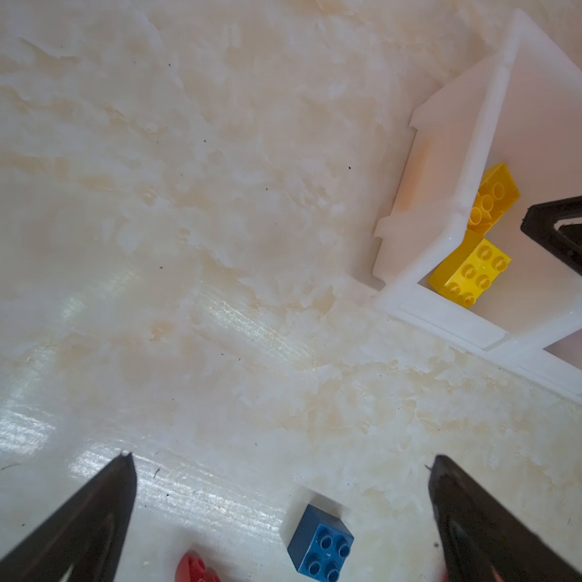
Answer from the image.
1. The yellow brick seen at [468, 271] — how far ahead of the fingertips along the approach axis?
15.8 centimetres
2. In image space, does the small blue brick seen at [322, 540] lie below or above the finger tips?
below
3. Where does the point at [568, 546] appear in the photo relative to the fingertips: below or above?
below
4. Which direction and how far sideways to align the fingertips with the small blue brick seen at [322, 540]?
2.9 centimetres to the right
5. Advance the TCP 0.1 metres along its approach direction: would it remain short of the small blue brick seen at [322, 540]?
no
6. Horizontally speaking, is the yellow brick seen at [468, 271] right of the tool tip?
yes
